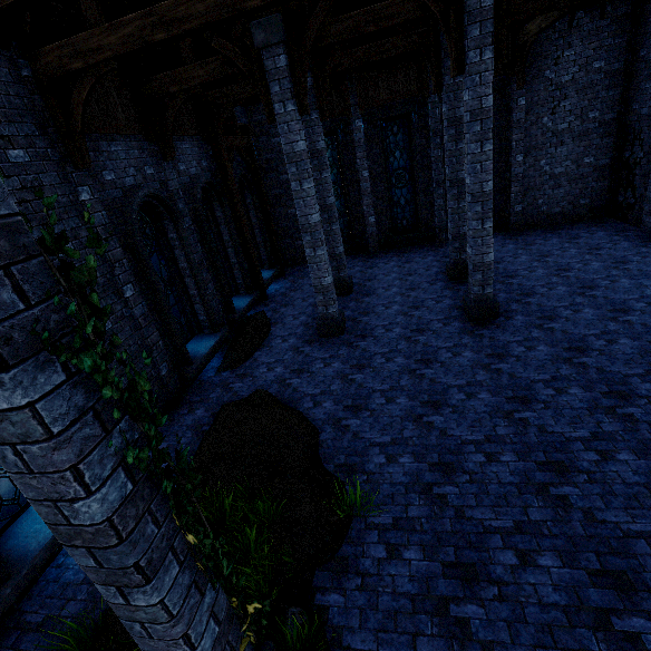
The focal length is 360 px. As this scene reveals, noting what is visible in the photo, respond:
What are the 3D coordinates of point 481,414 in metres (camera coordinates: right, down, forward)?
(2.73, 1.56, 6.39)

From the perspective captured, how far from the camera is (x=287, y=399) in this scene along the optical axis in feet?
25.7

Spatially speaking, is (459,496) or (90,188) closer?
(459,496)

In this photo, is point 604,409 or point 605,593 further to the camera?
point 604,409

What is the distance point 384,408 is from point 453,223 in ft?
23.1

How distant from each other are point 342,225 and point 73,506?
16.3 m

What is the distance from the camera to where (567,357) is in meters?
7.35

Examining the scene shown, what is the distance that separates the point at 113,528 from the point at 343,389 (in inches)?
237

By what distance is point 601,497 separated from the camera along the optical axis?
4700 millimetres

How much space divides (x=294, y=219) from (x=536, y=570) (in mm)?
15261

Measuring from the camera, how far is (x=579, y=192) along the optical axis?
48.0ft

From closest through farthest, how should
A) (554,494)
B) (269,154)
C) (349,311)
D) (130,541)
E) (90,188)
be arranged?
1. (130,541)
2. (554,494)
3. (90,188)
4. (349,311)
5. (269,154)

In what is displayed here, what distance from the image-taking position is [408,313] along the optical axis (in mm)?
10481

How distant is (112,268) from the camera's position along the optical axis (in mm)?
6939

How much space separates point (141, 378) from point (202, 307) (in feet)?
27.0

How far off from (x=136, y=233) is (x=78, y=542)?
6.79 m

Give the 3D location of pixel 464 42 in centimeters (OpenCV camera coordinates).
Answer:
(269, -551, 700)

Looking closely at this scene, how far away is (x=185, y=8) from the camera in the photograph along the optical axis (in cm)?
498

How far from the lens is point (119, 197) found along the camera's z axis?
7366 millimetres

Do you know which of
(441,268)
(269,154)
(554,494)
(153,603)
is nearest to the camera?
(153,603)

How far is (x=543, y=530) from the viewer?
14.7ft

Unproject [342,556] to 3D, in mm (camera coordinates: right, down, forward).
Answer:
(214, 2957, 4597)
